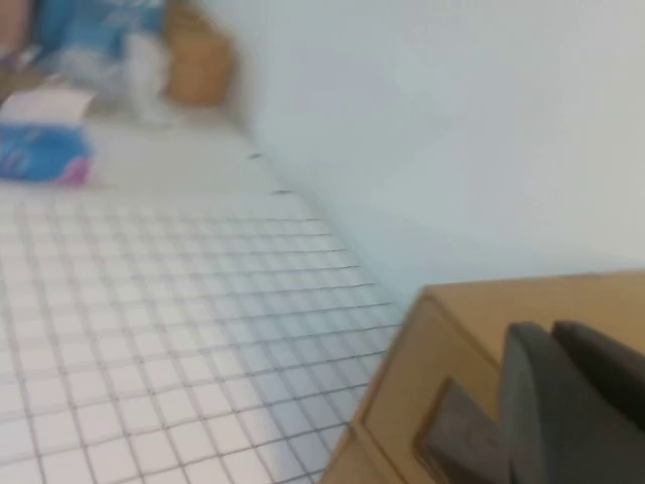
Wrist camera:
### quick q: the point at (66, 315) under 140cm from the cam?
yes

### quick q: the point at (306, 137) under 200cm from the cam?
yes

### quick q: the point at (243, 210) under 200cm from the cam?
yes

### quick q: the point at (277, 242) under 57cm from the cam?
no

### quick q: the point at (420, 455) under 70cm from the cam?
yes

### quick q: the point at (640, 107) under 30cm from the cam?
no

